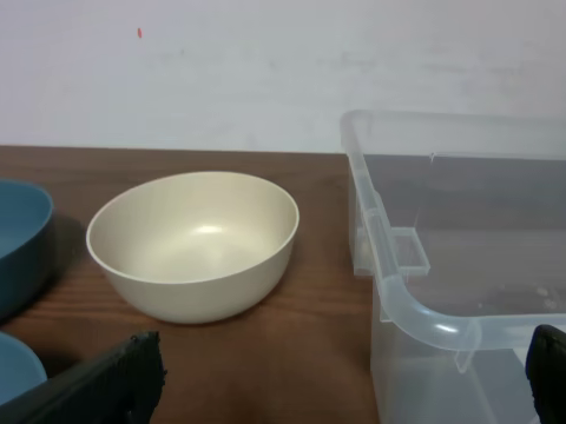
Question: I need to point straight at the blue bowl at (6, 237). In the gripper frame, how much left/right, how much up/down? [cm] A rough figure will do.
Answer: Move 31 cm left and 11 cm down.

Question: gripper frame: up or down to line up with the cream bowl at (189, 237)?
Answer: You'd move down.

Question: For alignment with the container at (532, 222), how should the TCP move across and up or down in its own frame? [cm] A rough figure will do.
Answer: Shift 22 cm right and 13 cm down.

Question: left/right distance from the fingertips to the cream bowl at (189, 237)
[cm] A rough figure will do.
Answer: From here, 14 cm left.

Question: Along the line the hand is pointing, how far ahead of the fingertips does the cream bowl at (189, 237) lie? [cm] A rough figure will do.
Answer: 25 cm.

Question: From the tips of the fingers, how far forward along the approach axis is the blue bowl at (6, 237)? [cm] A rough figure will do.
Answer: Roughly 24 cm ahead of the tips.

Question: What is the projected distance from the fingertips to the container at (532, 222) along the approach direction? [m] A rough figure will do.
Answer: Something like 0.31 m.

